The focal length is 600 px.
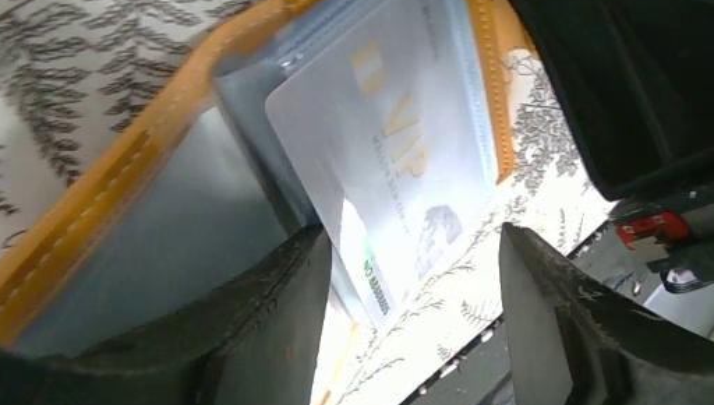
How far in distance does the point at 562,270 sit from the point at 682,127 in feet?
0.189

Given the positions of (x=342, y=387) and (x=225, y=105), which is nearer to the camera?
(x=225, y=105)

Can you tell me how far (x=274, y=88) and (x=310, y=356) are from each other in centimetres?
5.6

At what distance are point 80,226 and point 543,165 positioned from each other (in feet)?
0.600

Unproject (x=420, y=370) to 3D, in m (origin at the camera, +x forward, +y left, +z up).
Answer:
(0.240, -0.026, -0.066)

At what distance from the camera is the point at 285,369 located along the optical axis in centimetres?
10.1

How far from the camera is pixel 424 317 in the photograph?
8.86 inches

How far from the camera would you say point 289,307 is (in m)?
0.103

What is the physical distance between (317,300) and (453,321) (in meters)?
0.127

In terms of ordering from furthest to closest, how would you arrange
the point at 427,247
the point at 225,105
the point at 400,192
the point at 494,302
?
the point at 494,302 > the point at 427,247 > the point at 400,192 > the point at 225,105

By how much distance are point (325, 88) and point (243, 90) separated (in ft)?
0.062

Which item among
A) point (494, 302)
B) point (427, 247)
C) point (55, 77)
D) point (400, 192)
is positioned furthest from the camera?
point (494, 302)

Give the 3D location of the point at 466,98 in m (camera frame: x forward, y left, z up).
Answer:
(0.175, -0.033, 0.031)

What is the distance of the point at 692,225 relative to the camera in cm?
13.2

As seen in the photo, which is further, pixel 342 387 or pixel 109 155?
pixel 342 387

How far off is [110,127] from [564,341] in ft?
0.291

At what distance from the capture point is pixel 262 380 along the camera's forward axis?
0.291 ft

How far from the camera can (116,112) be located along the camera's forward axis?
116mm

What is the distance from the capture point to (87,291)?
0.123 meters

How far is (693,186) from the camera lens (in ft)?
0.414

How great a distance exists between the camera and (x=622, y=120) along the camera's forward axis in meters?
0.151

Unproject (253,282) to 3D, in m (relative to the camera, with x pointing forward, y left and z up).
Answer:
(0.104, 0.017, -0.013)

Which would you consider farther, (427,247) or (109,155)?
(427,247)
